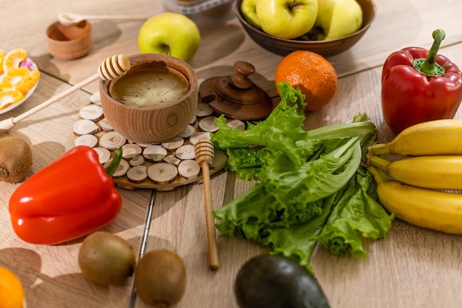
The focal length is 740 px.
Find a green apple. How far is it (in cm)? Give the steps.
Position in the image: (170, 35)
Edges: (139, 32), (200, 39)
Span in pixels = √((200 − 139)² + (39 − 32)²) = 61 px
True span ≈ 8.0 cm
Distance = focal length × true span / span in pixels = 740 × 8.0 / 61 = 97.0 cm
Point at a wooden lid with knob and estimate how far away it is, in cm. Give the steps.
Position in the image: (236, 94)
Edges: (201, 84), (272, 105)
Span in pixels = √((272 − 201)² + (105 − 84)²) = 74 px
True span ≈ 9.1 cm
Distance = focal length × true span / span in pixels = 740 × 9.1 / 74 = 91.0 cm
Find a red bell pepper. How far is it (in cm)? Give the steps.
Position in the image: (66, 199)
Edges: (13, 228), (119, 159)
Span in pixels = √((119 − 13)² + (228 − 159)²) = 126 px
True span ≈ 12.7 cm
Distance = focal length × true span / span in pixels = 740 × 12.7 / 126 = 74.6 cm
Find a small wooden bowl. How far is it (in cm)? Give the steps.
Position in the image: (153, 115)
Edges: (114, 129), (195, 74)
Span in pixels = √((195 − 114)² + (129 − 74)²) = 98 px
True span ≈ 10.7 cm
Distance = focal length × true span / span in pixels = 740 × 10.7 / 98 = 80.8 cm
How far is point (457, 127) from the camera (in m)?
0.770
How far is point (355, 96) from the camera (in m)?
0.945
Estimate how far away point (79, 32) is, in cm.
102.1
